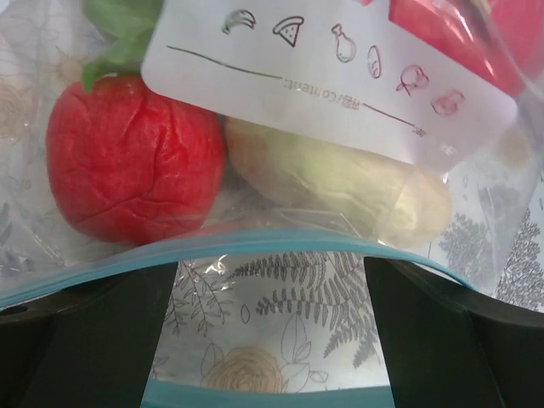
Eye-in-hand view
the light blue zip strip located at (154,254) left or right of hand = left
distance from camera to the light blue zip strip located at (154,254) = 5.0 inches
